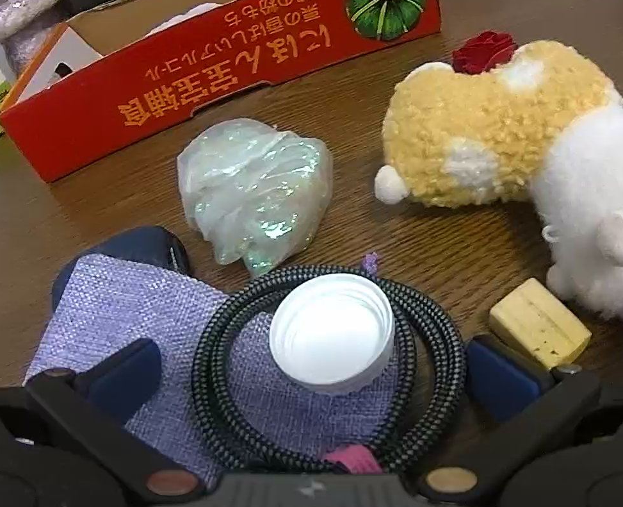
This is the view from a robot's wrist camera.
Depth estimate for the red cardboard box at (225, 67), please. (in mm) Number only. Answer: 300
Need the closer of the yellow-and-white plush toy at (527, 156) and the spot at pixel (145, 391) to the camera. Answer: spot at pixel (145, 391)
What distance separates the purple cloth pouch at (123, 310) from the camera (mm)? Number only. Answer: 171
Okay, the white lid at (331, 340) versus the spot at pixel (426, 13): which one's closer to the camera? Answer: white lid at (331, 340)
